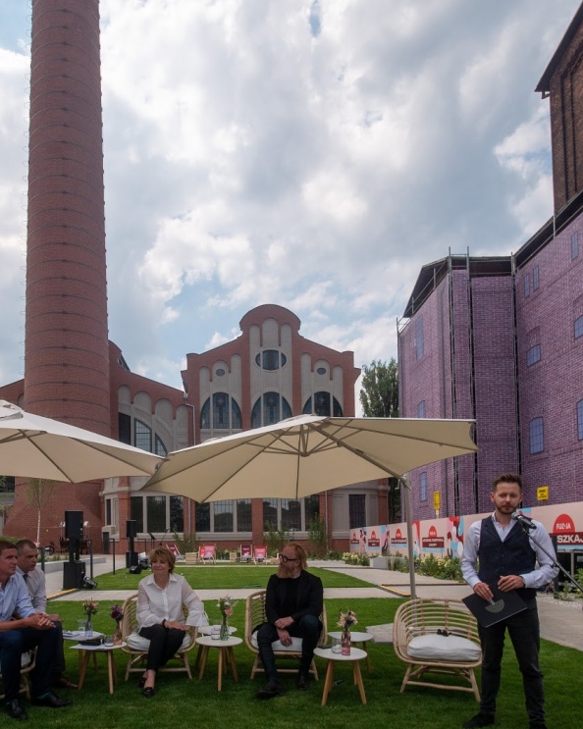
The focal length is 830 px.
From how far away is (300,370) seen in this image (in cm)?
4519

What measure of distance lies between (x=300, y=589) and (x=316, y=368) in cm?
3793

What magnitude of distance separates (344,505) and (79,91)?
25.1 metres

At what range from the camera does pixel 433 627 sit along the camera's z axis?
25.3ft

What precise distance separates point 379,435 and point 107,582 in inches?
590

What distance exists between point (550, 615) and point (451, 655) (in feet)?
23.6

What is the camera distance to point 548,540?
553 cm

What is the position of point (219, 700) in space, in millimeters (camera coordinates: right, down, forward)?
(-583, 2685, 6768)

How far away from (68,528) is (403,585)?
803 centimetres

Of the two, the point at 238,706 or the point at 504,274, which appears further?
the point at 504,274

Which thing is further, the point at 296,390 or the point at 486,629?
the point at 296,390

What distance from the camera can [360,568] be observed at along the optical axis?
2904 cm

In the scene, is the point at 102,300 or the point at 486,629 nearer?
the point at 486,629

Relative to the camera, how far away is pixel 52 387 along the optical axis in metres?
38.6

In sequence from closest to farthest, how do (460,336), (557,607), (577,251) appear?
(557,607), (577,251), (460,336)

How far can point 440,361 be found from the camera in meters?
31.8

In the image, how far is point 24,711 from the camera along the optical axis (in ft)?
19.9

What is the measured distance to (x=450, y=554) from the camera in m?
24.2

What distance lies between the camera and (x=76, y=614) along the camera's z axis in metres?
13.5

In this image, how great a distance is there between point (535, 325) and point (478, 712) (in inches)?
972

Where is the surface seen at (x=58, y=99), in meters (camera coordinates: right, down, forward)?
(-11.70, -13.30, 40.42)

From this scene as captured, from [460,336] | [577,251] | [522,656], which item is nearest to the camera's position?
[522,656]

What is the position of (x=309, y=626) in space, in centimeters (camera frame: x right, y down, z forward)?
(15, 227, 732)
